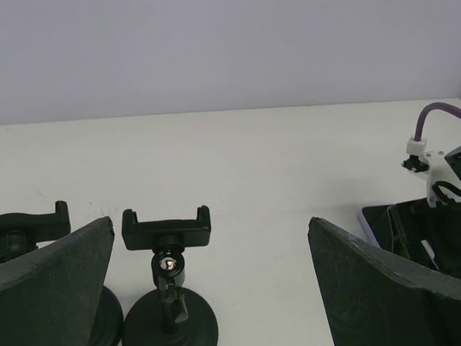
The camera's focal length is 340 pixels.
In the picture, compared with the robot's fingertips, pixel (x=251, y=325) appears lower.
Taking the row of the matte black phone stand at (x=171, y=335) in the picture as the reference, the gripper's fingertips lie above it.
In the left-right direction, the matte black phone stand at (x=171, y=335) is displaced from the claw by 4.8 cm left.
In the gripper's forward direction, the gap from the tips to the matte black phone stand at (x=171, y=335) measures 3.0 cm.
